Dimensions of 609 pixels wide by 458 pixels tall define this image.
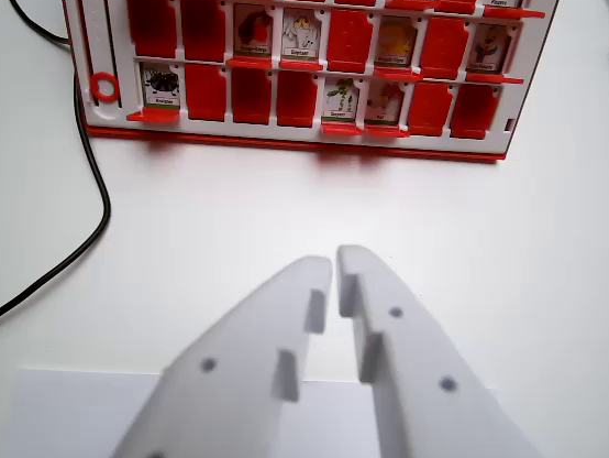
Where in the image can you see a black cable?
(82,247)

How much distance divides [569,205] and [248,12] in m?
0.264

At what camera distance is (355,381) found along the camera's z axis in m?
0.238

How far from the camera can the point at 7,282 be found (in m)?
0.233

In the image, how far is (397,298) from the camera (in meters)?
0.081

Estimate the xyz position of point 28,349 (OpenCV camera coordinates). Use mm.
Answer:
(-162, 71, 222)

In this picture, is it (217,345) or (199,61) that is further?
(199,61)

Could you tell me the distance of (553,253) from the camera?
0.887 feet

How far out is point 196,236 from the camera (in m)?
0.254

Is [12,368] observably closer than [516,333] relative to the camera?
Yes

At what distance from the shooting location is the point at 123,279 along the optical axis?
0.790 ft

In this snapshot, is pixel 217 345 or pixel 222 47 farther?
pixel 222 47

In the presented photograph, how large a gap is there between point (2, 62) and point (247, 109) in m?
0.203

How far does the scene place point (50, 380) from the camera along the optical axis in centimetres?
21.8

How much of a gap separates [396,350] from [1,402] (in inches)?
9.76

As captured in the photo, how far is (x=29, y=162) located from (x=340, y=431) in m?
0.271

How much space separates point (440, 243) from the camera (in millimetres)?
267

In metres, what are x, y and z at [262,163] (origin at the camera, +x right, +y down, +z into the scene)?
(-0.031, -0.049, 0.280)
